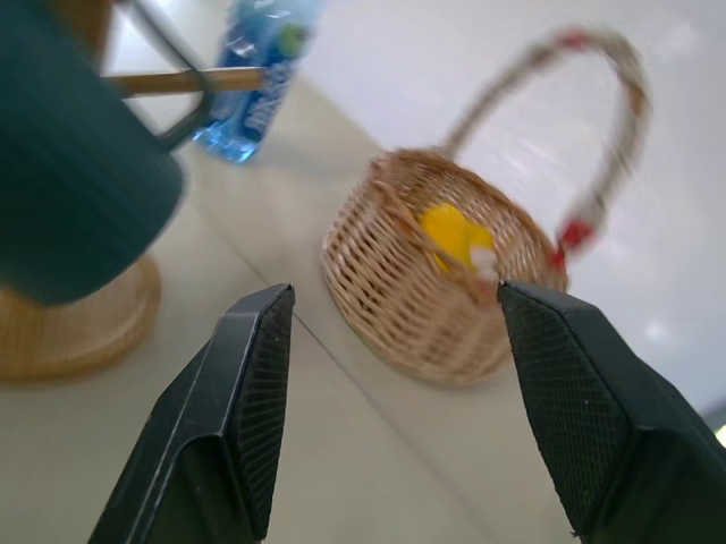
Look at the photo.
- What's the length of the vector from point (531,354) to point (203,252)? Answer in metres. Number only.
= 0.293
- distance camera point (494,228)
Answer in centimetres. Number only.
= 43.1
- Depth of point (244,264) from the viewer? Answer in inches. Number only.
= 13.9
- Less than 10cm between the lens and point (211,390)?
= Yes
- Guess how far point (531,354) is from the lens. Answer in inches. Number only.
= 3.4
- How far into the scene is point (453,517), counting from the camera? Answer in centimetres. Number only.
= 28.1
